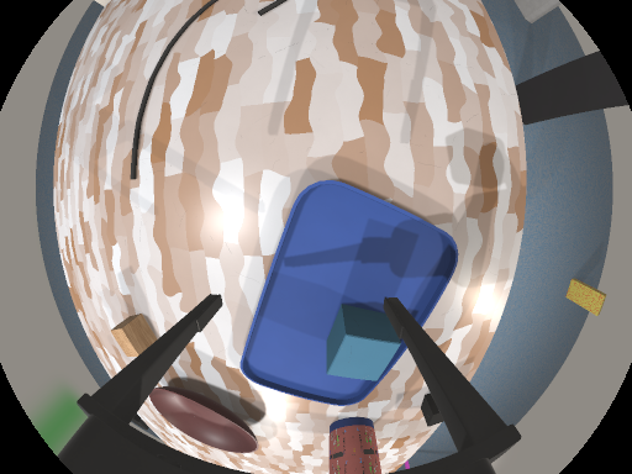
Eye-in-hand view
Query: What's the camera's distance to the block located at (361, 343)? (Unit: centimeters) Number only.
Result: 13.3
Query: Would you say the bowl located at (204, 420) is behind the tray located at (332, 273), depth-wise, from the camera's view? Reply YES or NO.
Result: YES
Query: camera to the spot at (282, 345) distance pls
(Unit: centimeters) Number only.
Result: 18.7
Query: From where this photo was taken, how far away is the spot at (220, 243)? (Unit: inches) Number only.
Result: 6.7
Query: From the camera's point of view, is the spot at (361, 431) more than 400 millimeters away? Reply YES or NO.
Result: NO
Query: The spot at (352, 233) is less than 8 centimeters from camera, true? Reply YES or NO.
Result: NO
